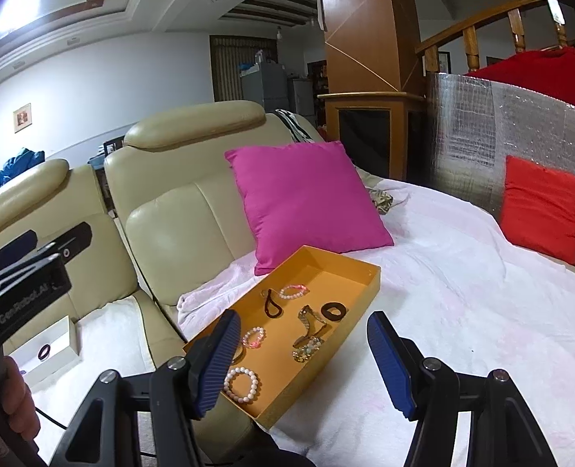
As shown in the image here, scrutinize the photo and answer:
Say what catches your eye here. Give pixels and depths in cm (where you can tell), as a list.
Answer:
- silver foil panel [502, 132]: 72.4 cm
- dark bangle [45, 352]
- magenta cushion [305, 197]: 63.2 cm
- white box [58, 338]
- gold chain [312, 320]
- dark ring [334, 311]

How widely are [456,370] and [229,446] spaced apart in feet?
1.399

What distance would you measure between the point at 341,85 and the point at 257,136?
51.1cm

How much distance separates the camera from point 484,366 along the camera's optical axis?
0.947 feet

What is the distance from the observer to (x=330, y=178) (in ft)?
2.216

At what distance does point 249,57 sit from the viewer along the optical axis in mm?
4059

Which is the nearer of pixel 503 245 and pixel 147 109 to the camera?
pixel 503 245

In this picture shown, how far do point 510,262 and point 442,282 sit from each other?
285mm

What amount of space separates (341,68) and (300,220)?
86.5cm

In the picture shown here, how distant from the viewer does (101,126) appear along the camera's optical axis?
2.735 m

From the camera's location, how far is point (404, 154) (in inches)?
37.91

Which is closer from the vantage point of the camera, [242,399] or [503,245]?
[242,399]

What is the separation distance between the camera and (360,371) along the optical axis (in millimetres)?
351

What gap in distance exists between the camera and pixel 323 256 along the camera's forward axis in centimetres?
57.6

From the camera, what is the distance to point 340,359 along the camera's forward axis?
38.1cm

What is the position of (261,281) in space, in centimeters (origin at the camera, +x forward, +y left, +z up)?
(51.2, 5.4, -9.9)

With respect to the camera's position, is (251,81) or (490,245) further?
(251,81)

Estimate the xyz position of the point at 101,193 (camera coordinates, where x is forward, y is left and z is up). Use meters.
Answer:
(0.721, 0.674, 0.154)
